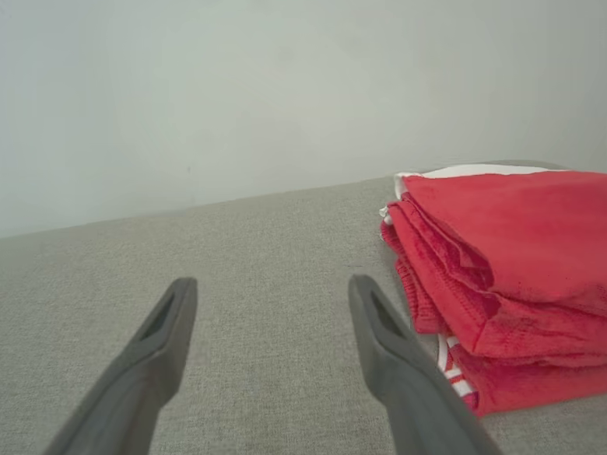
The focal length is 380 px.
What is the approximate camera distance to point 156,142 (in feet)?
1.864

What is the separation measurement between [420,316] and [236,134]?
0.429 m

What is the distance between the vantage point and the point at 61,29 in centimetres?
49.7

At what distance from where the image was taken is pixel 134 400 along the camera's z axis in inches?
2.61

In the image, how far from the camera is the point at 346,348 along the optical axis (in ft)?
0.763

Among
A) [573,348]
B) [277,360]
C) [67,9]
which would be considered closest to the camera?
[573,348]

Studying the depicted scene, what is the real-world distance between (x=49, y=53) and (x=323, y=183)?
0.413 m

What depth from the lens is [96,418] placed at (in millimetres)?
61

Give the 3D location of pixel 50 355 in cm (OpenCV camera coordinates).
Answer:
(-18.1, 9.1, 25.1)

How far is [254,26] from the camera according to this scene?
20.17 inches

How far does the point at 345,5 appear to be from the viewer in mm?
509

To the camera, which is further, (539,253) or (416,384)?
(539,253)

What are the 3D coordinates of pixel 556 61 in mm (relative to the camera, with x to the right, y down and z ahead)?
(344, -225, 550)

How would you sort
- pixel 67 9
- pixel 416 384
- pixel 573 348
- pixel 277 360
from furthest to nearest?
pixel 67 9, pixel 277 360, pixel 573 348, pixel 416 384

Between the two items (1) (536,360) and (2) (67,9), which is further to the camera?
(2) (67,9)

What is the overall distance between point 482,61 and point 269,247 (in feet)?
1.359

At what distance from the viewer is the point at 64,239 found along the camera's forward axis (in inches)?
16.79

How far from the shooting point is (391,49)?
1.751ft

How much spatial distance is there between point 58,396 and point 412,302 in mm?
234

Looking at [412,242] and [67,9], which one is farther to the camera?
[67,9]

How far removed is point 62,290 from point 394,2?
0.504 meters

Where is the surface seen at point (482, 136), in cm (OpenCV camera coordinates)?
(26.5, -13.3, 59.0)

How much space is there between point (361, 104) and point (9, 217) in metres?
0.586
